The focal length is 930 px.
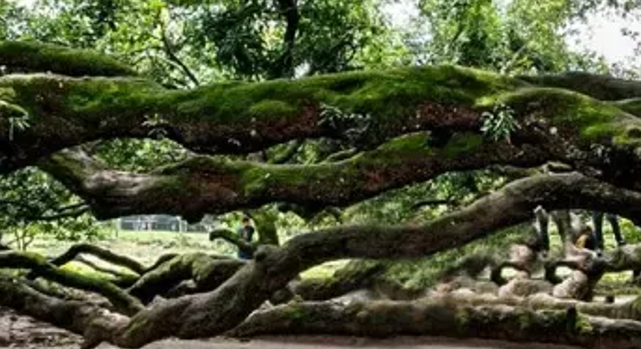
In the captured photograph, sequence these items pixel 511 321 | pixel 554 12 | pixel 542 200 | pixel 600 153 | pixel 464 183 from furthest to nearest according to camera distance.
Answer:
pixel 554 12 > pixel 464 183 > pixel 511 321 > pixel 542 200 > pixel 600 153

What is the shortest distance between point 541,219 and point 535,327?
7476mm

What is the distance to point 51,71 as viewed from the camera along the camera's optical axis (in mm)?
7816

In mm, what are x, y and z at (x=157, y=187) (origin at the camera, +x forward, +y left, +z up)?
(6925, 1211, -100)

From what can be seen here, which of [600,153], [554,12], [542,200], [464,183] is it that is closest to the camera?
[600,153]

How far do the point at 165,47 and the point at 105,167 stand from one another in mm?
5448

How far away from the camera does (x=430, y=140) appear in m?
6.83

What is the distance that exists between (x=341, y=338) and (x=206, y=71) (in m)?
4.67

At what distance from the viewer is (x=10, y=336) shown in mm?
12058

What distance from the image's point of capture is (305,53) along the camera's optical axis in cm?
1049

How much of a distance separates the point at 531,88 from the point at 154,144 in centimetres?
689

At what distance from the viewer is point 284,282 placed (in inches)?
335

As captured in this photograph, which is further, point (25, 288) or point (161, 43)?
point (161, 43)

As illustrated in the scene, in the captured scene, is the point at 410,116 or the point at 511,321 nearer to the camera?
the point at 410,116

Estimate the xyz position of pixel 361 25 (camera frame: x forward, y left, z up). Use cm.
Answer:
(1217, -53, 193)

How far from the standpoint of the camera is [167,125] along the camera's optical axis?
6315mm

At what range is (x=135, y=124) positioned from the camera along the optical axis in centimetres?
635

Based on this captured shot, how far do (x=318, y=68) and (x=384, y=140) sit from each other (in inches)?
183

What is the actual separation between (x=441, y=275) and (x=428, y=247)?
23.0 ft

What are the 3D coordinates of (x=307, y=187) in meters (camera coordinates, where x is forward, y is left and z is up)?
(7.04, 0.10, -0.10)

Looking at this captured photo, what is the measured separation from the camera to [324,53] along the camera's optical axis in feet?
34.8

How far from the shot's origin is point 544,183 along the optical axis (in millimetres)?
7801
